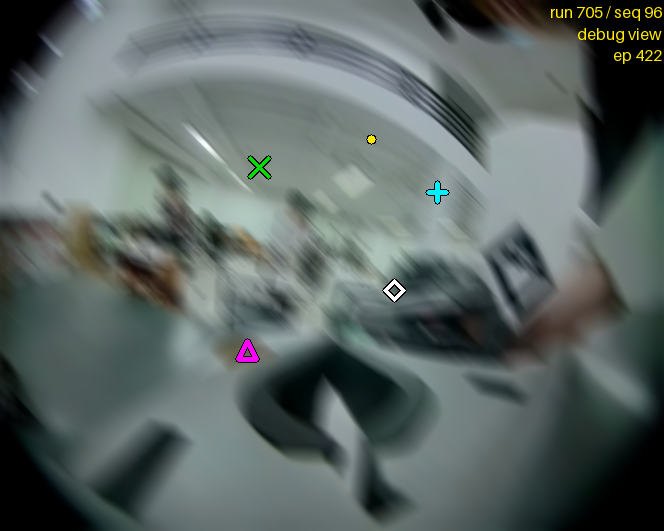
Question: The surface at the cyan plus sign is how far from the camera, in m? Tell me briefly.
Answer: Around 1.60 m.

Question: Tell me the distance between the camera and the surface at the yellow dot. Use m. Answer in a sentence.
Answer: It's about 1.92 m away.

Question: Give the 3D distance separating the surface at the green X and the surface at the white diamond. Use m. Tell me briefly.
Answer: roughly 4.88 m

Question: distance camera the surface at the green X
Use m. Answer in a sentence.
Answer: That's 3.96 m.

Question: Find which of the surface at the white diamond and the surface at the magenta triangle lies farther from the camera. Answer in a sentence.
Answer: The surface at the white diamond is further away.

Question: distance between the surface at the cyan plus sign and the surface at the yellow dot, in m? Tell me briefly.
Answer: Best guess: 1.23 m.

